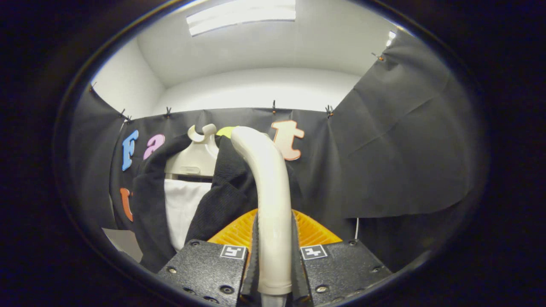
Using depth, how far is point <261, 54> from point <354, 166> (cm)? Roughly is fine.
136 cm
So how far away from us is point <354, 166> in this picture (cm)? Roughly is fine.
58 cm
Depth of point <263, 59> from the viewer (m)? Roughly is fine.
1.04 m
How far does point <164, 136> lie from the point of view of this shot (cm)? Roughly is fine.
67 cm
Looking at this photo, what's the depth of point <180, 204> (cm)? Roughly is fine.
18 cm
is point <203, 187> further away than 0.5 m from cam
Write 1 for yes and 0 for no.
0
